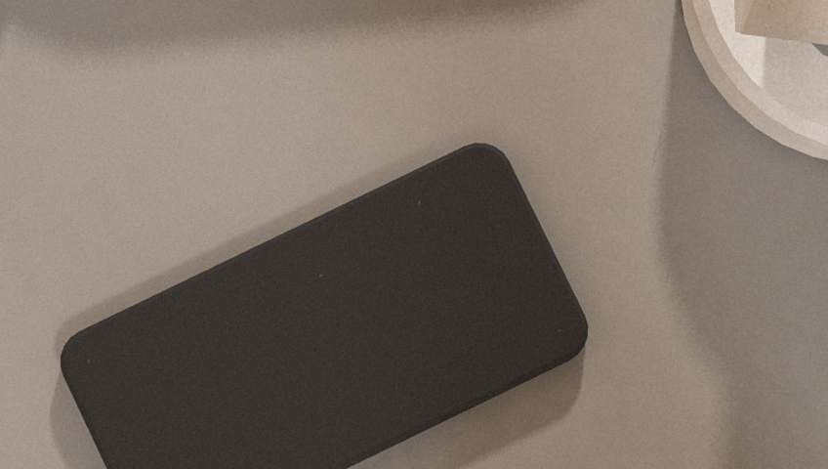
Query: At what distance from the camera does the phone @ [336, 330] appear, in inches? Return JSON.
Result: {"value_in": 31.6}
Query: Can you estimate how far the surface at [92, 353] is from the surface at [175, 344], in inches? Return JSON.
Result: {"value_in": 1.0}
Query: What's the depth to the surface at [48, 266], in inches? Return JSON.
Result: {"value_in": 32.0}
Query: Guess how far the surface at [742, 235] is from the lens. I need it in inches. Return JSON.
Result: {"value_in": 32.0}
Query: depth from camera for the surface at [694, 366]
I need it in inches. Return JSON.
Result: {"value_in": 31.8}
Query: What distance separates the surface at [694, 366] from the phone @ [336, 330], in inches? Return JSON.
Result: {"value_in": 4.2}
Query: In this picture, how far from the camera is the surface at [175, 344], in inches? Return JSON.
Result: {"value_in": 31.6}
